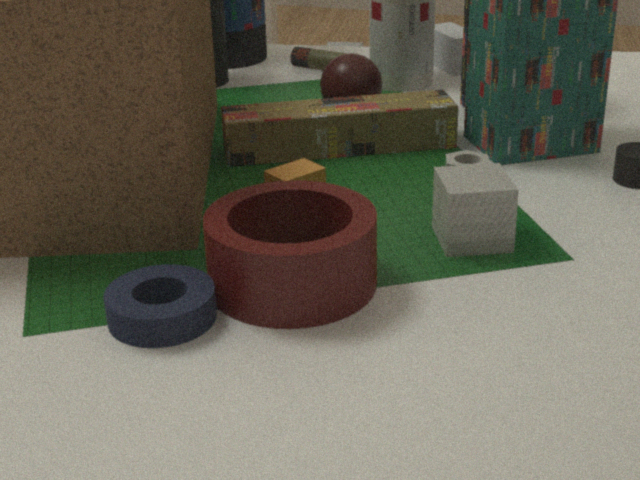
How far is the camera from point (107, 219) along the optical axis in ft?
2.057

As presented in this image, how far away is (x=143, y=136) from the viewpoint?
60.2 cm

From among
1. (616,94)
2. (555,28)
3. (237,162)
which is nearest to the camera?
(555,28)

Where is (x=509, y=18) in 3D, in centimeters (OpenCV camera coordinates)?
(14.0, -16.4, 70.5)

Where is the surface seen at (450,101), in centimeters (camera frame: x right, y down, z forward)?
(10.8, -11.4, 78.6)

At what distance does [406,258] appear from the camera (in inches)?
24.49

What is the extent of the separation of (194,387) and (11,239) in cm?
20.5

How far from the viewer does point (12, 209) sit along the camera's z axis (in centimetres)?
62.0

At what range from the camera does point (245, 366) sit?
51.6 cm

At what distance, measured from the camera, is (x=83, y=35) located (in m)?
0.572

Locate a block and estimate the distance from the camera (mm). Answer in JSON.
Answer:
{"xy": [474, 209], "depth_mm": 609}

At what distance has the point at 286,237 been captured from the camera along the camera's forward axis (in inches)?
24.48

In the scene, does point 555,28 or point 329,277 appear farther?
point 555,28

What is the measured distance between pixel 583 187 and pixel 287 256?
29.3 cm

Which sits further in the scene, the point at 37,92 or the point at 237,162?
the point at 237,162

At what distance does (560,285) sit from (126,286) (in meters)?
0.263

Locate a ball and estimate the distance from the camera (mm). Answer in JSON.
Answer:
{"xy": [350, 77], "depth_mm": 832}

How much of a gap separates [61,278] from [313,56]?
18.36 inches

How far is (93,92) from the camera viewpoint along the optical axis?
0.588 meters
